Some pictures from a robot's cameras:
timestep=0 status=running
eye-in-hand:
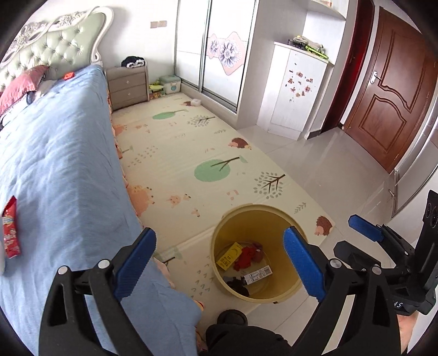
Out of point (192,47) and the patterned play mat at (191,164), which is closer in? The patterned play mat at (191,164)
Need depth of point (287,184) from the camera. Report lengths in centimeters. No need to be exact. About 94 cm
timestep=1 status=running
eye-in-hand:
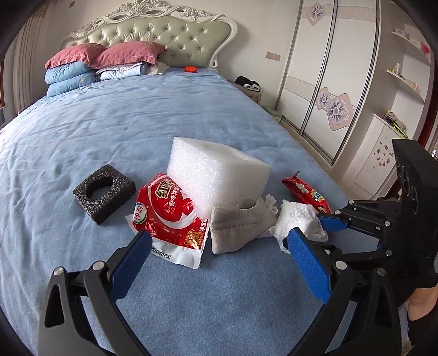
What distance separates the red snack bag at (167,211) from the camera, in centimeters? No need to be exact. About 16 cm
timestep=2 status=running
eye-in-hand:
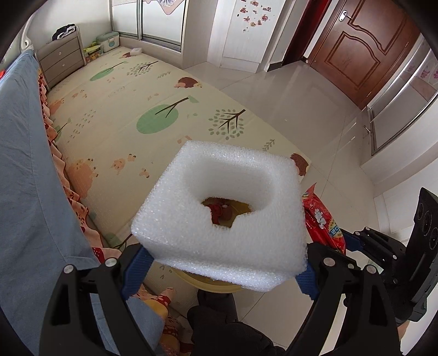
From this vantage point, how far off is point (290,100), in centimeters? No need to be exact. About 99 cm
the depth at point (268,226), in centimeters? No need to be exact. About 7 cm
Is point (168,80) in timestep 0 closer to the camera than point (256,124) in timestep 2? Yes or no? No
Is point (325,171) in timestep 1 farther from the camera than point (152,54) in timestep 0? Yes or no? No
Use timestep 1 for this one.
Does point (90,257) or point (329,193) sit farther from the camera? Point (329,193)
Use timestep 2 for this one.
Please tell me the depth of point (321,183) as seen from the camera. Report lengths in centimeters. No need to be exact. About 75 cm
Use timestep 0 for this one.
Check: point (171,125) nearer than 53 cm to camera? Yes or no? No
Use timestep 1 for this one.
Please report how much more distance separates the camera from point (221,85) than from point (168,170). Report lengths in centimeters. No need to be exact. About 67 cm
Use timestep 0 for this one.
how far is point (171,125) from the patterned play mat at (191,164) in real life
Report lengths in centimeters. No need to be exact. About 47 cm
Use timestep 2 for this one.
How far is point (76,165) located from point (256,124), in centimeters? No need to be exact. About 87 cm
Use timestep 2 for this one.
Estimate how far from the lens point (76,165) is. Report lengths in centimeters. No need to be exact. About 53 cm
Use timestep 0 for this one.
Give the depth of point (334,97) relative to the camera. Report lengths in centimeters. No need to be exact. About 115 cm
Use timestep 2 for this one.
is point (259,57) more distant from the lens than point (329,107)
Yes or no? No
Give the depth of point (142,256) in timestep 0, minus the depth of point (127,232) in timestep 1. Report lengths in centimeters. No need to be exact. -6 cm
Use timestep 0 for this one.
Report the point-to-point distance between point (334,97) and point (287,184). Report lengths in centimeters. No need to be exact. About 108 cm
